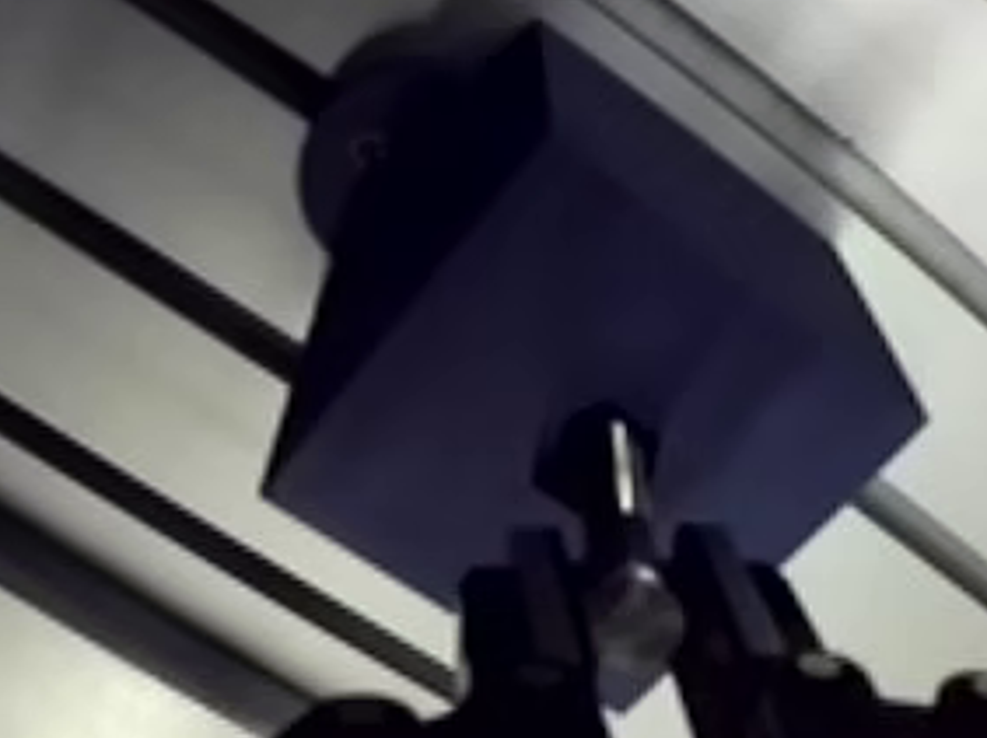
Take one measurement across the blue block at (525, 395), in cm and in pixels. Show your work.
Physical span ≈ 8.9 cm
Endpoints: (389, 572), (712, 154)
Span in the image = √((712 - 389)² + (572 - 154)²) = 528 px
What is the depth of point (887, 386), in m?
0.193
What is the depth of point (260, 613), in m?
0.313
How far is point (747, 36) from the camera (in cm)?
23.3
